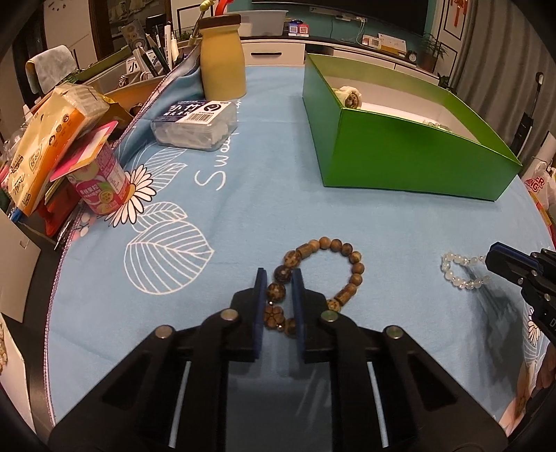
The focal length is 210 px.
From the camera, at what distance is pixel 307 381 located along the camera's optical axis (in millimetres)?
93

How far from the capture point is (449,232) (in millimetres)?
152

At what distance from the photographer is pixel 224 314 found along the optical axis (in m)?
0.079

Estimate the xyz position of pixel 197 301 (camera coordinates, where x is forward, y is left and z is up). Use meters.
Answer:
(0.118, 0.050, -0.050)

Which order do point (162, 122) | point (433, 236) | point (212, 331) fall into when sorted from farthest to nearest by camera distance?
1. point (162, 122)
2. point (433, 236)
3. point (212, 331)

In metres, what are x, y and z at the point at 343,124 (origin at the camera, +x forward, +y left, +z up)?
(0.126, -0.043, 0.063)

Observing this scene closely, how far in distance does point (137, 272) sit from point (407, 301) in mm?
190

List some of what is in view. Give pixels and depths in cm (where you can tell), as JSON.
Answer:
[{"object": "wooden bead bracelet", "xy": [351, 256]}, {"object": "pink yogurt cup", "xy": [101, 181], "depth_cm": 13.1}, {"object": "clear plastic case", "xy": [195, 125]}, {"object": "blue tablecloth", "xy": [243, 209], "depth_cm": 16.0}, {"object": "green box", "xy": [400, 156], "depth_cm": 14.4}]

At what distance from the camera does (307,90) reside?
0.232m

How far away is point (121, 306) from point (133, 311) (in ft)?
0.039

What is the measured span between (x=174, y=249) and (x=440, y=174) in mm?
235

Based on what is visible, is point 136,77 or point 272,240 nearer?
point 272,240

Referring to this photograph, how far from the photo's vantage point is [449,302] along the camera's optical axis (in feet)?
0.376

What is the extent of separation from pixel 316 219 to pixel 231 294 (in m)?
0.080

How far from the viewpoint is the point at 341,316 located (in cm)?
7.8

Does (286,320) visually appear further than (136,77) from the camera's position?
No

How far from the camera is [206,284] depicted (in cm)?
12.5

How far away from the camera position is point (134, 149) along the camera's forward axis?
19.4 centimetres
